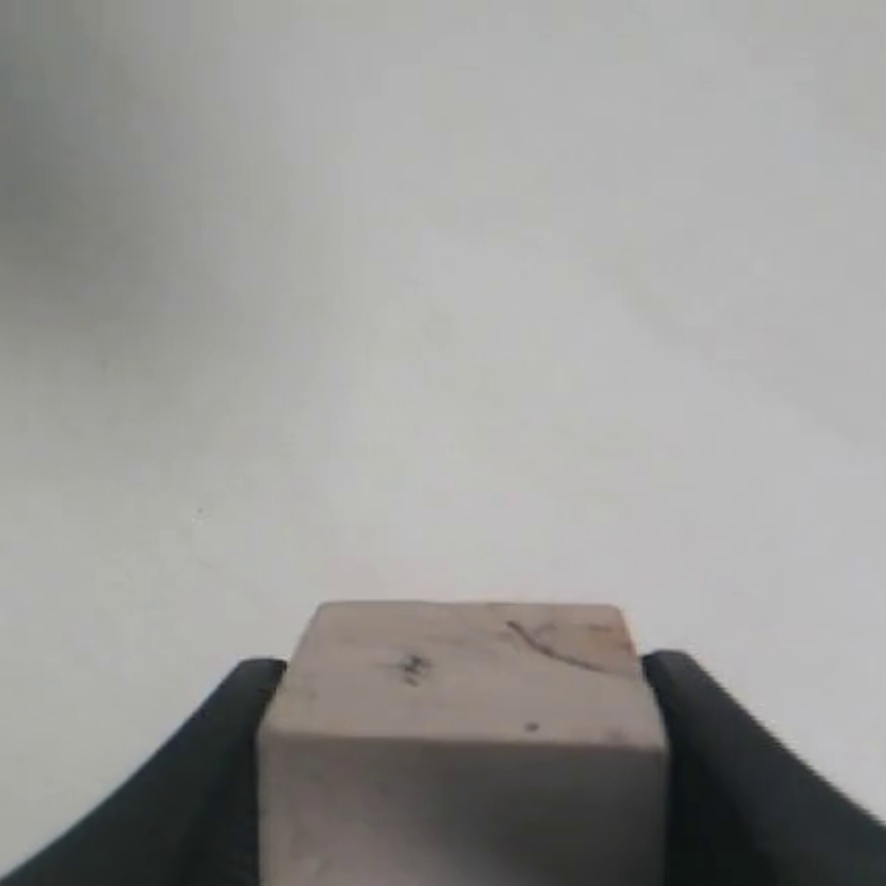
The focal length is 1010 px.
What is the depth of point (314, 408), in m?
0.192
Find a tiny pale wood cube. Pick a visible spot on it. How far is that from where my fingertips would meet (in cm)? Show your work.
Where the fingertips would meet: at (464, 736), depth: about 12.0 cm
Tiny pale wood cube: at (465, 756), depth: about 10.2 cm
Forward = object depth - fingertip depth = 10.2 - 12.0 = -1.8 cm
Right of the fingertips: about 0.0 cm
Down from the fingertips: about -0.3 cm
Total distance = sqrt(forward^2 + right^2 + down^2) = sqrt((-1.8)^2 + 0.0^2 + (-0.3)^2) = 1.8 cm
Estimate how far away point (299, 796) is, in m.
0.103
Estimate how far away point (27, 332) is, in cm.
18.7
